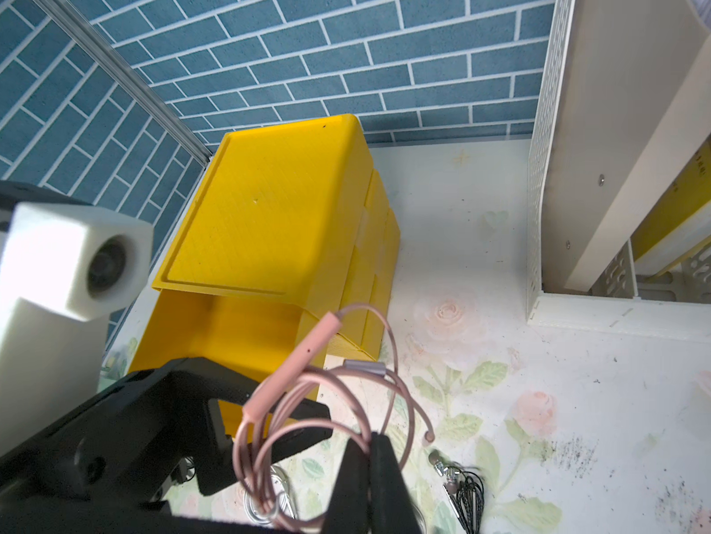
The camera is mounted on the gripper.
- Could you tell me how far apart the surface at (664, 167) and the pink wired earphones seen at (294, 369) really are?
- 23.4 centimetres.
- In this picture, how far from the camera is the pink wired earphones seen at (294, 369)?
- 10.4 centimetres.
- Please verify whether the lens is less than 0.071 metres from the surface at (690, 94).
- No.
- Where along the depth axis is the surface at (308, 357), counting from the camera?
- 10.6 centimetres.
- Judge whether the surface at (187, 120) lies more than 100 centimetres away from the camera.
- No.
